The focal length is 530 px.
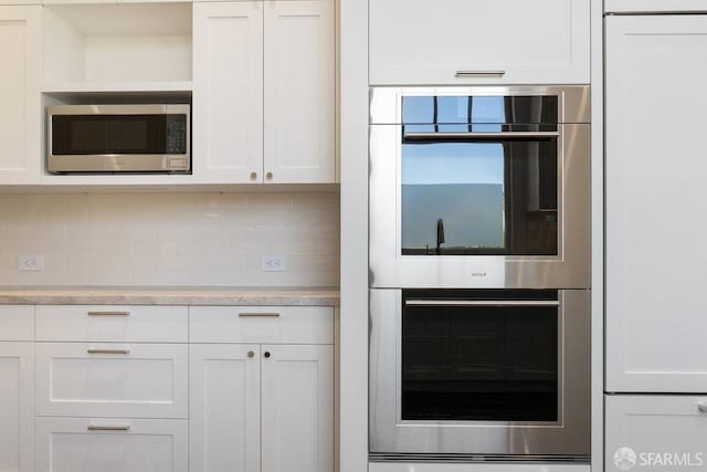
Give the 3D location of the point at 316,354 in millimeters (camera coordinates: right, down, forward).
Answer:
(-149, 476, 2152)

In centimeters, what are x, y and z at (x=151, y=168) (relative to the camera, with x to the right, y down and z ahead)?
(-89, -30, 235)

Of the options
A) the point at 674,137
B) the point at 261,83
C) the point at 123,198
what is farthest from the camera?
the point at 123,198

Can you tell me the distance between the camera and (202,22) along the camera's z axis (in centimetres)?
232

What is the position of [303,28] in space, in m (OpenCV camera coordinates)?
(-0.22, -0.90, 2.31)

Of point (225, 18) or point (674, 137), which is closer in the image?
point (674, 137)

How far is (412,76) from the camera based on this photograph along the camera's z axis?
1945 millimetres

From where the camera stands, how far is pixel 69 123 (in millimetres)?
2369

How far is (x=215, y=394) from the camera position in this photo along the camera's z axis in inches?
85.4

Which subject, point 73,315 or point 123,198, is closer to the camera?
point 73,315

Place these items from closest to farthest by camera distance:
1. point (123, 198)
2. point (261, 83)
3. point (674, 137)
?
point (674, 137), point (261, 83), point (123, 198)

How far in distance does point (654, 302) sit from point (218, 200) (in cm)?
199

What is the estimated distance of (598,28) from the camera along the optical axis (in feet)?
6.30

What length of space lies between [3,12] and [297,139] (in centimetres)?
142

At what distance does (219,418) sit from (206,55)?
60.3 inches

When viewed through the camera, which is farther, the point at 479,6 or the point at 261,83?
the point at 261,83

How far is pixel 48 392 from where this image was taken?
86.4 inches

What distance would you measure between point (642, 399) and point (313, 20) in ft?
6.52

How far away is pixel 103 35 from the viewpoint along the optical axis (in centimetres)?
271

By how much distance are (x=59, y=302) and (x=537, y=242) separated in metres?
1.91

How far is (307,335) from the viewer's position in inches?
85.0

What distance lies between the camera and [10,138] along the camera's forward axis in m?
2.37

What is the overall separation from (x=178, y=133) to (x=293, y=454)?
56.9 inches
